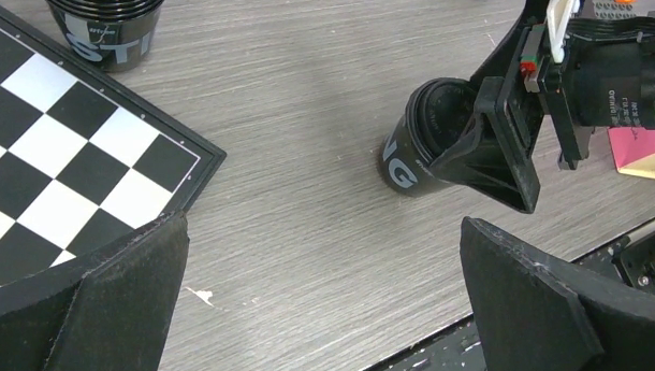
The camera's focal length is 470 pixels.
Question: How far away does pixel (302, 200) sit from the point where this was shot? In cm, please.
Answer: 40.1 centimetres

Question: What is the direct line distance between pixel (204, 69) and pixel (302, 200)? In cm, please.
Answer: 14.4 centimetres

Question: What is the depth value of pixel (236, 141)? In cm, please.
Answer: 39.6 centimetres

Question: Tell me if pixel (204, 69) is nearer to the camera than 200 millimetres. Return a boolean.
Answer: false

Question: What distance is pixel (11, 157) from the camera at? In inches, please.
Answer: 12.3 inches

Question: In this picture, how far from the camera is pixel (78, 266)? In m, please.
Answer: 0.101 metres

